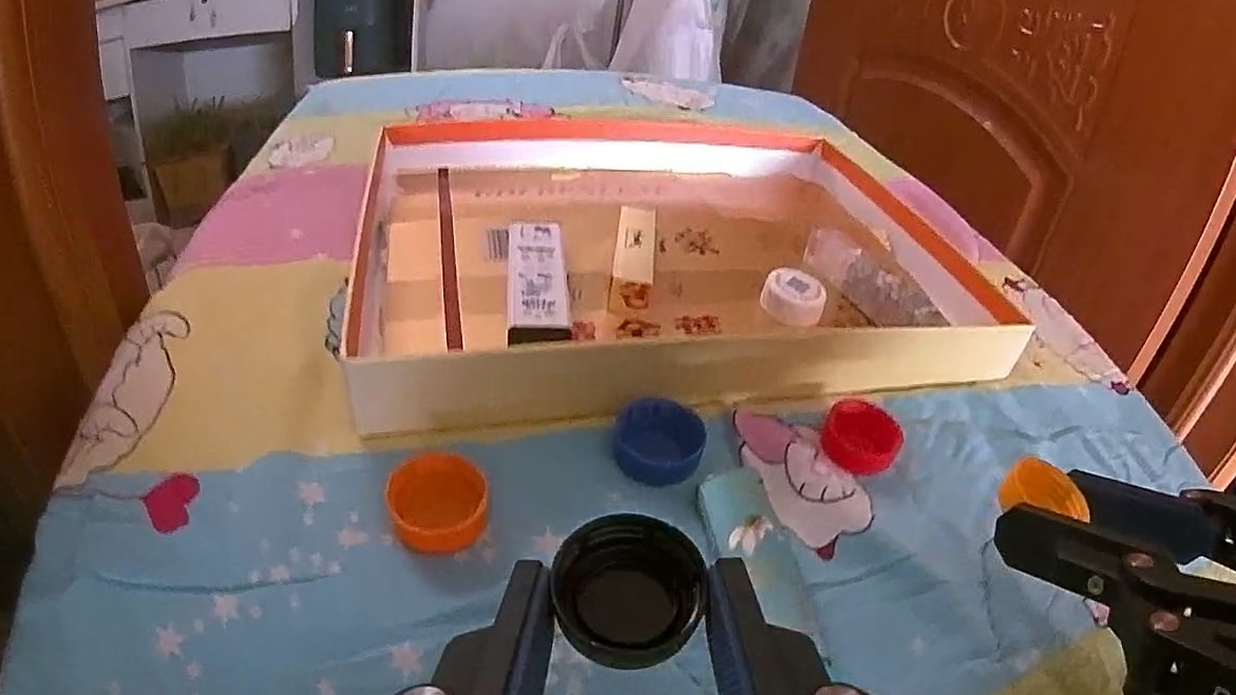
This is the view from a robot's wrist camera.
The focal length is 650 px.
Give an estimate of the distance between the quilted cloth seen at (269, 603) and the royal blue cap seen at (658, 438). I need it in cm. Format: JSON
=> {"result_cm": 13.4}
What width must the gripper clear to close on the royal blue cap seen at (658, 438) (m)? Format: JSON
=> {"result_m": 0.031}
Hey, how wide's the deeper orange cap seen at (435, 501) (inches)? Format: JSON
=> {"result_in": 1.2}
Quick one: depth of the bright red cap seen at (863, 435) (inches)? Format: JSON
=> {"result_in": 9.3}
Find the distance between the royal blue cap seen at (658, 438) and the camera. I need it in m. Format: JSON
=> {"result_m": 0.218}
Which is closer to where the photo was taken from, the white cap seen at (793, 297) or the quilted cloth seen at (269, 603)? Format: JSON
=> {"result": "quilted cloth"}
